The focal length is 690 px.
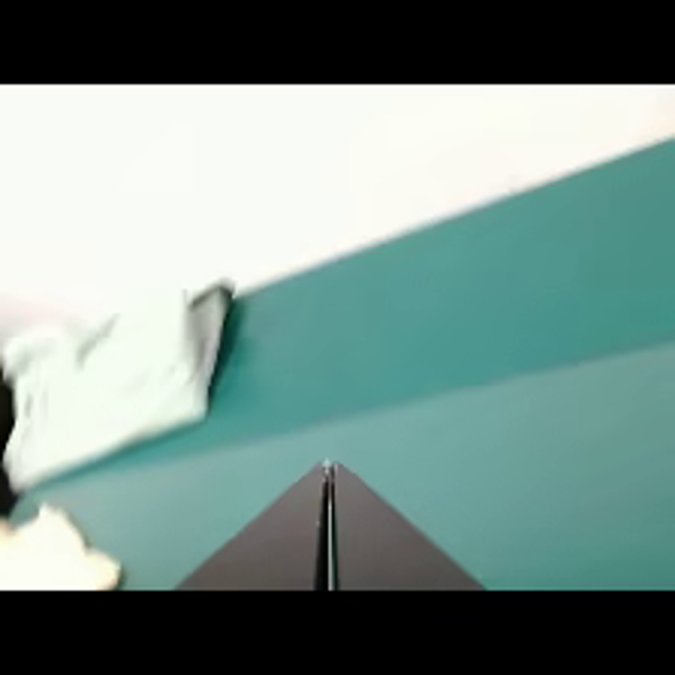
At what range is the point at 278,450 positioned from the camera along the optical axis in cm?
75.2

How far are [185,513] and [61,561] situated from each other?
0.155m

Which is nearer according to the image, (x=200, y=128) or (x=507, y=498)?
(x=507, y=498)

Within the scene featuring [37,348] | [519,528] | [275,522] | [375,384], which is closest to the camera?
[275,522]

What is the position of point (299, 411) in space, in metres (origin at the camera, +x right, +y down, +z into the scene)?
(0.007, 0.041, 0.780)

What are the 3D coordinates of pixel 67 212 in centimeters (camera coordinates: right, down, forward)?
(-32.6, -23.5, 100.1)

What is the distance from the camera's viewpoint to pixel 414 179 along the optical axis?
86.5 cm

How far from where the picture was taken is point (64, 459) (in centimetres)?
96.8

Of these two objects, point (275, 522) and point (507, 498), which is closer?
point (275, 522)

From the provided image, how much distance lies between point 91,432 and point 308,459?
38.2cm

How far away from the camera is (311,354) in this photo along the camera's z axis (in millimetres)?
846

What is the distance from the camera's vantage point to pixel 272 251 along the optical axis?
97.9 cm

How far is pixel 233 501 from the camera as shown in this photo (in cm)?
73.8

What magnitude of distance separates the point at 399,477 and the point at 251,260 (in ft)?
1.566

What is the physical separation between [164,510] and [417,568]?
2.341 ft

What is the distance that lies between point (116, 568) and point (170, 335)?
0.308 m

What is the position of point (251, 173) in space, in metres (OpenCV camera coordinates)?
(-0.054, -0.262, 0.899)

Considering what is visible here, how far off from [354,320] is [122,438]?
0.349 metres

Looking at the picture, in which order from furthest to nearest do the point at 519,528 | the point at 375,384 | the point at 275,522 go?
the point at 375,384 → the point at 519,528 → the point at 275,522

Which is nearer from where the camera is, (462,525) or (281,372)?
(462,525)

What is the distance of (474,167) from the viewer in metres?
0.841

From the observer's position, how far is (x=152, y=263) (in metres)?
1.035

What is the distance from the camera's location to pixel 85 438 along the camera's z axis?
3.151 feet
